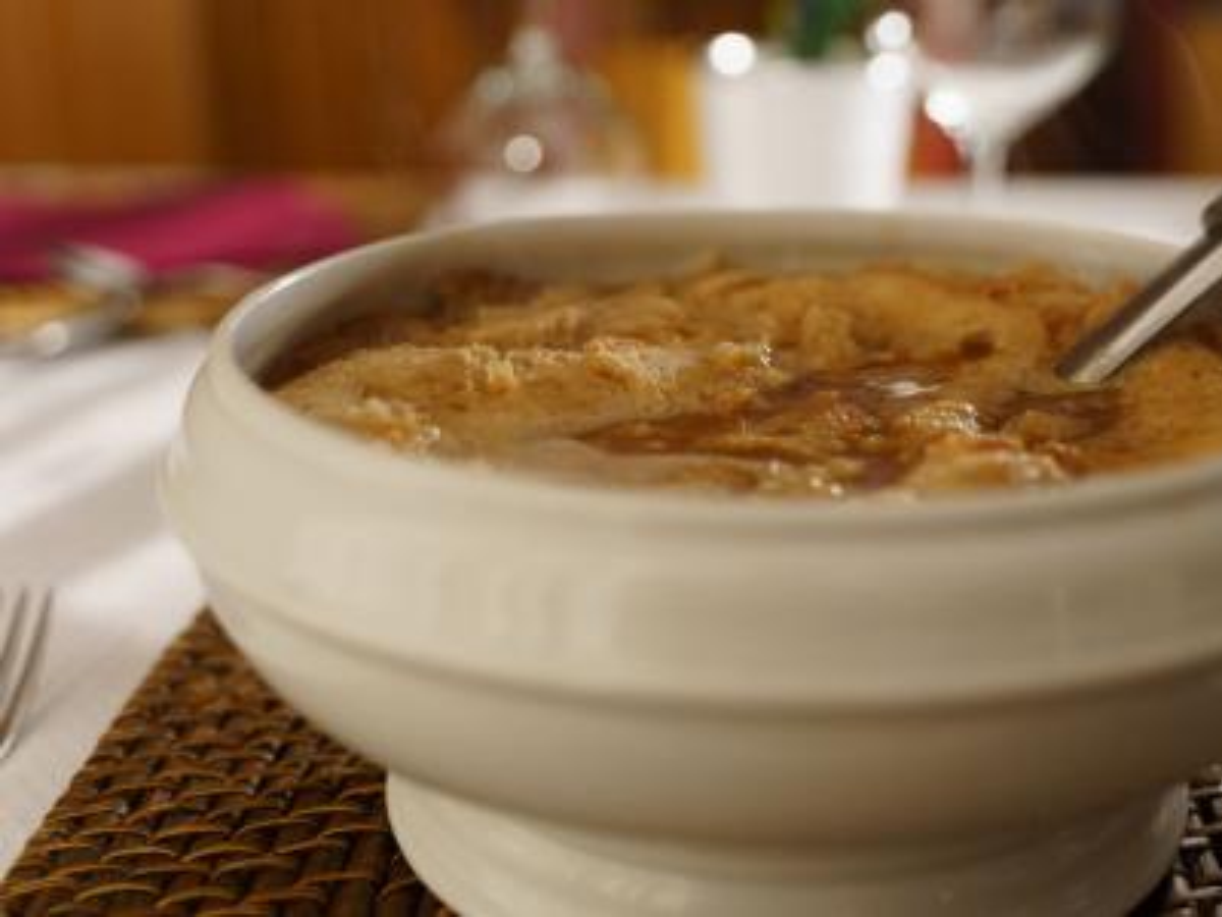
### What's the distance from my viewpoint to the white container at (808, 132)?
approximately 107.5 centimetres

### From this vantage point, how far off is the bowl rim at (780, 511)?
approximately 52.4 centimetres

